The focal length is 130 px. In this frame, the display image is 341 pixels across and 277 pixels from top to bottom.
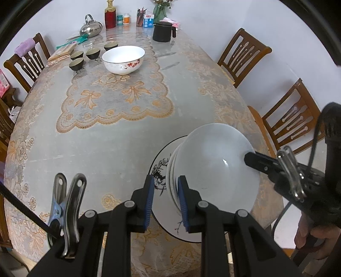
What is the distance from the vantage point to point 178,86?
0.34 meters

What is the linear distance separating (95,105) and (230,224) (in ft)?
1.11

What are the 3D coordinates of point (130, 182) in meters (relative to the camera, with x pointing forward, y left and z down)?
(0.219, 0.062, 0.066)

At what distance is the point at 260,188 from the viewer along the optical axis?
246mm

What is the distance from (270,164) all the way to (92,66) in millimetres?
544

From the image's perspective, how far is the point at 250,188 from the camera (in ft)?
0.43

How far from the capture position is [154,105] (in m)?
0.30

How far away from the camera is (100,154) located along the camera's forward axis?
0.23 m

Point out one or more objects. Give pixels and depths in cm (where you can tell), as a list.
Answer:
- lace-covered bench [119,136]
- white plate [164,170]
- white bowl [215,161]: 15.7 cm

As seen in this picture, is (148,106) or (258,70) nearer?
(148,106)

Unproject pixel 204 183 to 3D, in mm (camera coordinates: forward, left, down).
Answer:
(151, -48, 47)

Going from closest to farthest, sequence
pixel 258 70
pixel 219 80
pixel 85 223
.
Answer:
1. pixel 85 223
2. pixel 219 80
3. pixel 258 70

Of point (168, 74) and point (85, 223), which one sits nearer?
point (85, 223)

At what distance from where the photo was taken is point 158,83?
13.31 inches

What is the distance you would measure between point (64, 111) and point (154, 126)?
0.25m

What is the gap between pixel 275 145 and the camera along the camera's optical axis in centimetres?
66.6

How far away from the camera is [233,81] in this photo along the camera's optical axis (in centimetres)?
93.2

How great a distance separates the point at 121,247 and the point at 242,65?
124.8 cm
